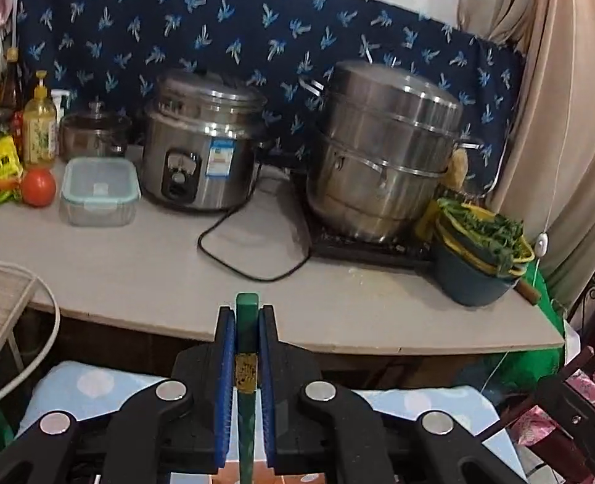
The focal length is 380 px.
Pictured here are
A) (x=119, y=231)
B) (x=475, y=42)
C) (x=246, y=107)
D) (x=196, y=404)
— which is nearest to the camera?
(x=196, y=404)

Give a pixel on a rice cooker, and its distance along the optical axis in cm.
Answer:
[198, 145], 66.0 cm

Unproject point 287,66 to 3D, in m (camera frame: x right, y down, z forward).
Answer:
(-0.016, -0.434, 0.877)

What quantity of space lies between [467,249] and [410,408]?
32.8 centimetres

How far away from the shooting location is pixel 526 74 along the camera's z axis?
88.4 centimetres

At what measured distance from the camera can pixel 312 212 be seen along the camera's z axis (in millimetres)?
783

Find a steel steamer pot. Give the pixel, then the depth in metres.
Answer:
(386,151), 0.642 metres

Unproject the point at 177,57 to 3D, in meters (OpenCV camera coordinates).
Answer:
(-0.288, -0.457, 0.828)

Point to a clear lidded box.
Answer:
(98, 191)

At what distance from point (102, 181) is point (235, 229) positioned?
27.7cm

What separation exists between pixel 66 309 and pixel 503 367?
101.9cm

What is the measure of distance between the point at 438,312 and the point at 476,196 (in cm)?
39.6

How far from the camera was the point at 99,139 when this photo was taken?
75.4 cm

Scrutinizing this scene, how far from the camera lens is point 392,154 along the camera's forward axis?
0.642 m

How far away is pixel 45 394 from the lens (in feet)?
1.210

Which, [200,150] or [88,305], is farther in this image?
[200,150]

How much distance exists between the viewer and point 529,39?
84.7cm

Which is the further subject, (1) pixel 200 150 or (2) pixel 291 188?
(2) pixel 291 188

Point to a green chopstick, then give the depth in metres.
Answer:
[245, 410], 0.121 metres

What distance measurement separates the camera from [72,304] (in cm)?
45.7

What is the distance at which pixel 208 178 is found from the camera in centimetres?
69.8

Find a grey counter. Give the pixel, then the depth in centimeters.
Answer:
(147,269), 57.2 centimeters
